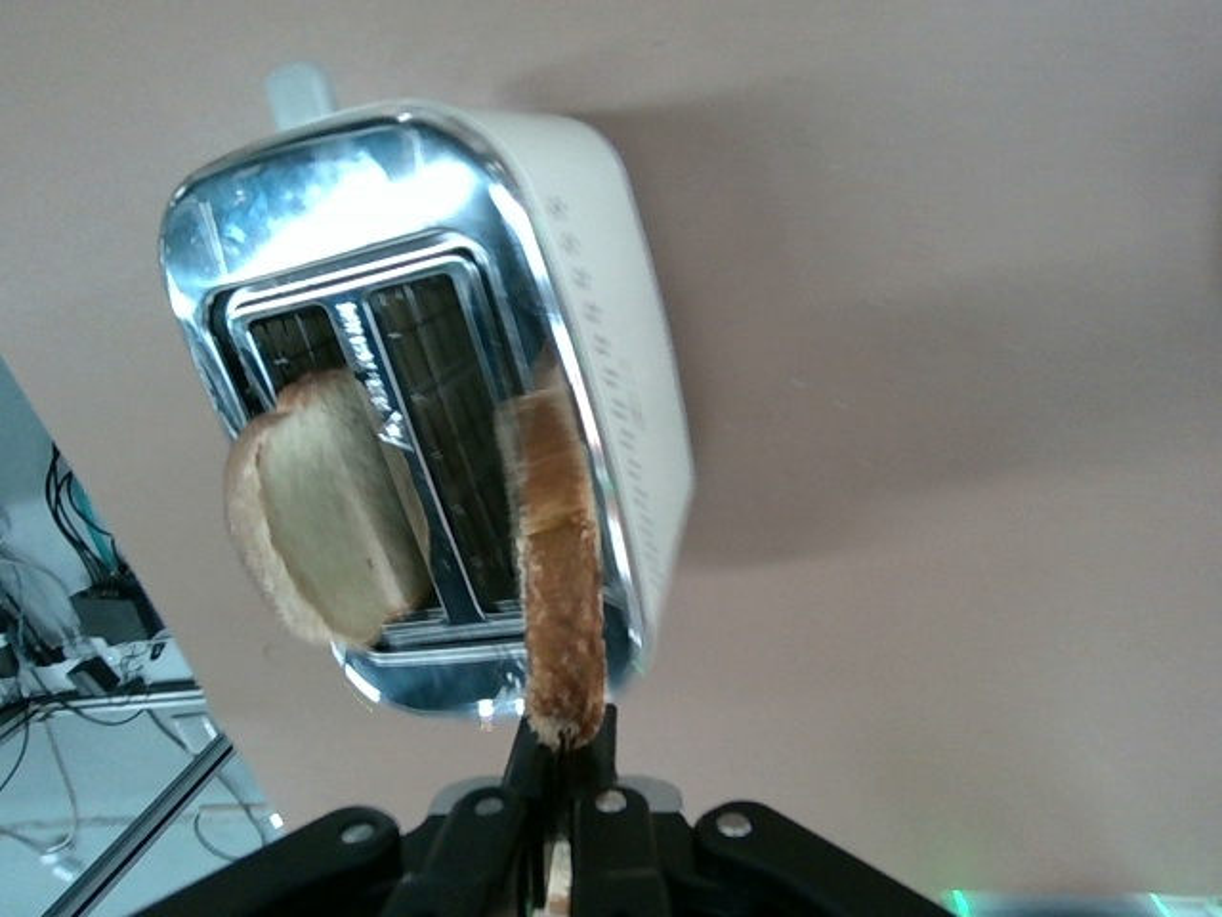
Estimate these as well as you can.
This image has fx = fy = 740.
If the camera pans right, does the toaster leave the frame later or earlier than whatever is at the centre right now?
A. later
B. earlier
B. earlier
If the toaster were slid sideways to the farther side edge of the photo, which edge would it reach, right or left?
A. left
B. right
B. right
